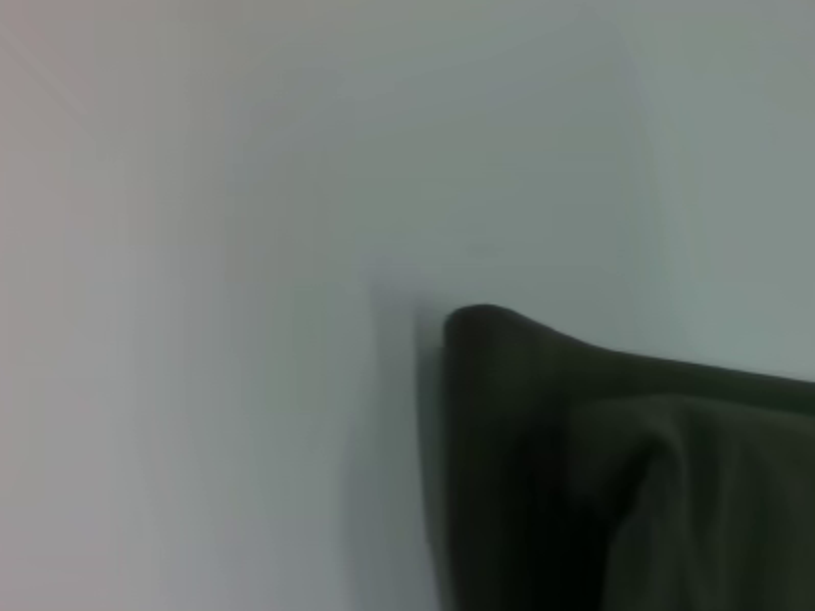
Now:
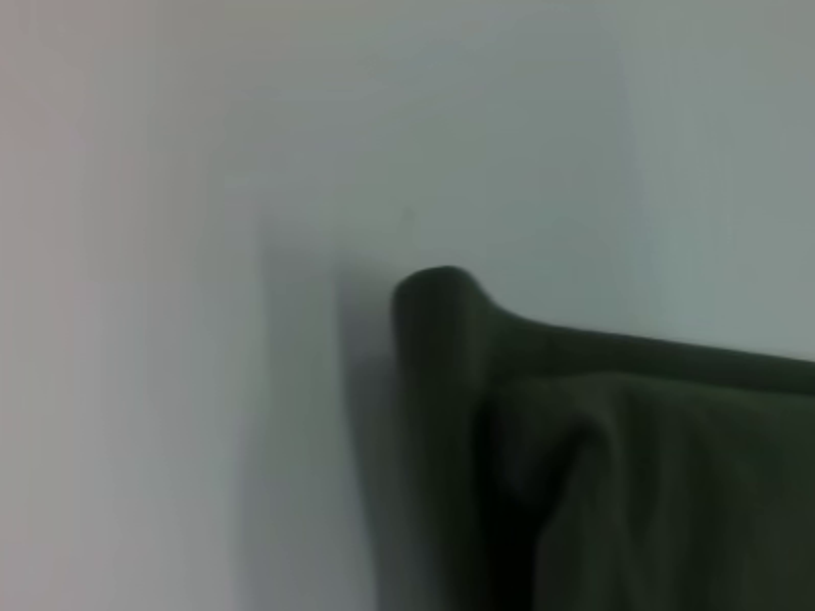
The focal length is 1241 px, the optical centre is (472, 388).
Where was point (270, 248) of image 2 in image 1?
[363, 277]
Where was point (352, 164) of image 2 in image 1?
[434, 202]
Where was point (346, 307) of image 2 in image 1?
[430, 332]
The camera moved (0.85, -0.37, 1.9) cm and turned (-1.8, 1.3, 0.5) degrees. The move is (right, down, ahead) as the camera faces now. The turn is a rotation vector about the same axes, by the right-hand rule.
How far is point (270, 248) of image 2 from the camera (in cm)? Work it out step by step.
Match in image 1: (363, 277)
Lens distortion: small
Corrected for the turn = (363, 277) rotated by (1.8, -1.3, -0.5) degrees = (333, 238)
Disparity in x = 333 - 270 = 63 px
Pixels from centre = 333 - 472 = -139 px
Depth = (focal length × move right - pixels from centre × move ahead) / disparity = (1241 × 0.85 - (-139) × 1.9) / 63 = (1054.85 - (-264.1)) / 63 = 1318.95 / 63 = 20.9 cm
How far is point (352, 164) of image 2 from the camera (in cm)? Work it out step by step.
Match in image 1: (434, 202)
Lens distortion: small
Corrected for the turn = (434, 202) rotated by (1.8, -1.3, -0.5) degrees = (404, 162)
Disparity in x = 404 - 352 = 52 px
Pixels from centre = 404 - 472 = -68 px
Depth = (focal length × move right - pixels from centre × move ahead) / disparity = (1241 × 0.85 - (-68) × 1.9) / 52 = (1054.85 - (-129.2)) / 52 = 1184.05 / 52 = 22.8 cm
